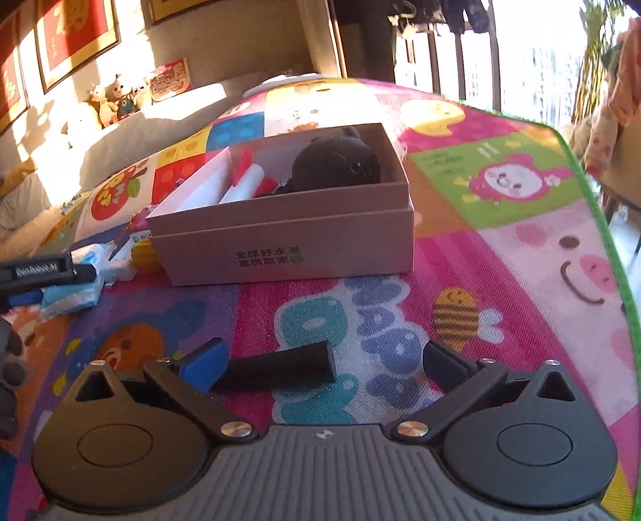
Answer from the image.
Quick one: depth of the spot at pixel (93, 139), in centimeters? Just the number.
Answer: 110.8
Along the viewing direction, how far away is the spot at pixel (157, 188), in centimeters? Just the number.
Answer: 41.3
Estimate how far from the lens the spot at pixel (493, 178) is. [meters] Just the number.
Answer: 0.288
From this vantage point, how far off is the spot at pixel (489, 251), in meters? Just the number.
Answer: 0.199
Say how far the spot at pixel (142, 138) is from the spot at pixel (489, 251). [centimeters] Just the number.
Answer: 151.7
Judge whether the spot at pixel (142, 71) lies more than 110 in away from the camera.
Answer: No
